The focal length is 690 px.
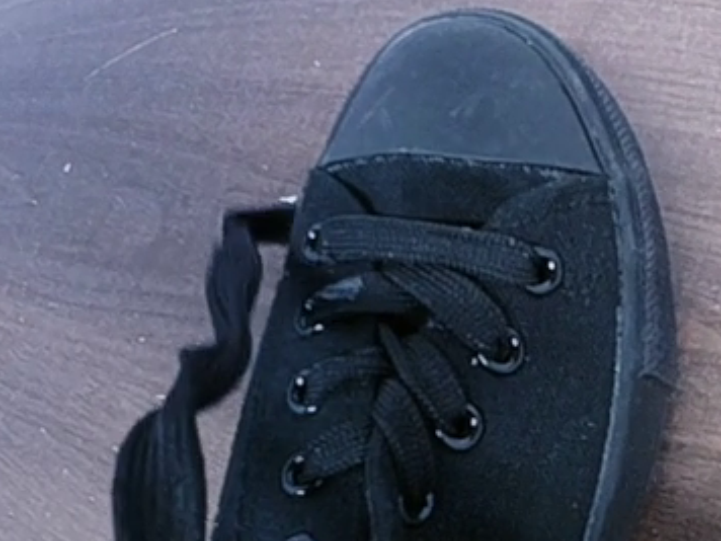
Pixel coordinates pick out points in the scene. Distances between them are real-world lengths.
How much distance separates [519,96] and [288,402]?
0.256 ft

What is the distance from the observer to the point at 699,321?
0.483 ft

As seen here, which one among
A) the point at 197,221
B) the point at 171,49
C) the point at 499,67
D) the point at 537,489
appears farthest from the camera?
the point at 171,49

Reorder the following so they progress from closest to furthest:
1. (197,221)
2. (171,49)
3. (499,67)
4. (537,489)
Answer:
(537,489) < (499,67) < (197,221) < (171,49)

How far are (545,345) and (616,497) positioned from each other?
0.101 ft

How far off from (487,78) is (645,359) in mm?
66

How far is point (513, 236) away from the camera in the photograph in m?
0.129

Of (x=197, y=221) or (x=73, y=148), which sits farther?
(x=73, y=148)

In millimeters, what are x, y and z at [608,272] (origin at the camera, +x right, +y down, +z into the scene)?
(47, 0, 124)

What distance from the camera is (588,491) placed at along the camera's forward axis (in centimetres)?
11.2

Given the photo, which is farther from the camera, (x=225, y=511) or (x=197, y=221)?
(x=197, y=221)

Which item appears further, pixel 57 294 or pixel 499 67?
pixel 57 294

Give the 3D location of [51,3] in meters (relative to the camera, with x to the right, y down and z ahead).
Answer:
(-0.180, -0.164, 0.361)

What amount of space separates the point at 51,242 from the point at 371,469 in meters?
0.197

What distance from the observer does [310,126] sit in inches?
8.79

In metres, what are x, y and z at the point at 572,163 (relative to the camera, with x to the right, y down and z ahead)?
(0.042, -0.021, 0.130)

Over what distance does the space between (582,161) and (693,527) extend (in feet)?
0.262

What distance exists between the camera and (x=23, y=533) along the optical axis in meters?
0.199

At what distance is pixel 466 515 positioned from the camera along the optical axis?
11.5cm

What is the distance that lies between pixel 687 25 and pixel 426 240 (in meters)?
0.120

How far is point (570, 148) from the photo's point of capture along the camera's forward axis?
0.430 ft

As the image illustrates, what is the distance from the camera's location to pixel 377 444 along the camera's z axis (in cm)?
11.6

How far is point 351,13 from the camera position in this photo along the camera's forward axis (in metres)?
0.240
